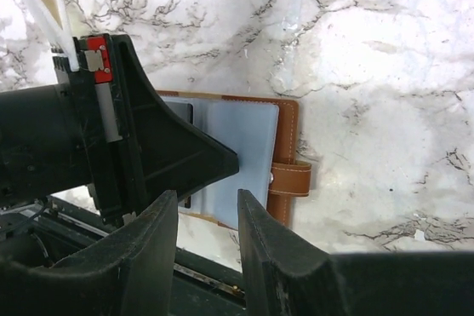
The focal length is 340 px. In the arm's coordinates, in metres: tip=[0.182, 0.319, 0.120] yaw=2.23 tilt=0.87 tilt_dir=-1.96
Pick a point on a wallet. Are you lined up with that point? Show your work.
Wallet: at (290, 174)
Going straight down, the gripper lands at: (278, 166)
Offset right in the image ≈ 0.009 m
Offset up in the image ≈ -0.005 m
Image right, in the arm's axes = (cos(yaw), sin(yaw)) = (cos(2.23), sin(2.23)) = (-0.612, 0.790)
Image up, in the arm's axes = (-sin(yaw), cos(yaw)) = (-0.790, -0.612)
Move = offset right * image right + offset up * image up = 0.009 * (-0.612, 0.790) + (-0.005) * (-0.790, -0.612) = (-0.002, 0.010) m
New position = tip + move = (0.182, 0.319) + (-0.002, 0.010) = (0.180, 0.329) m
Length of the move = sqrt((-0.002)^2 + 0.010^2) = 0.010 m
Lined up (within 0.02 m)? 0.010 < 0.02, so yes
